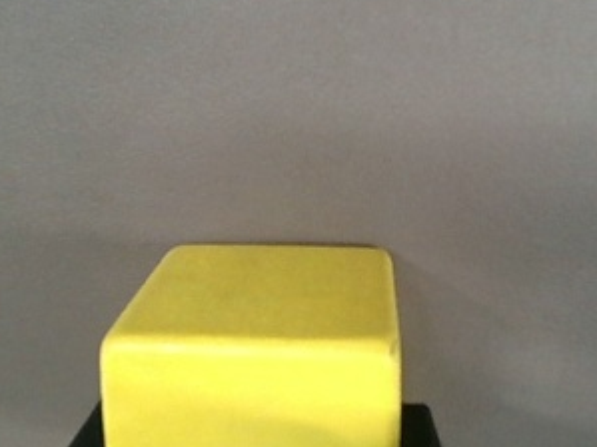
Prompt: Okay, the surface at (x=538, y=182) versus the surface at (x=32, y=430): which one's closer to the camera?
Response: Going with the surface at (x=538, y=182).

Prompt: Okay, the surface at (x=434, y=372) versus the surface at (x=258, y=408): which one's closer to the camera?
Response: Going with the surface at (x=258, y=408).

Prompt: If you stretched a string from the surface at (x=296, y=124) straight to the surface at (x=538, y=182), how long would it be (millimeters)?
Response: 52 mm

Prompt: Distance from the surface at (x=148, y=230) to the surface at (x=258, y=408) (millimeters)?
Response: Just about 60 mm.

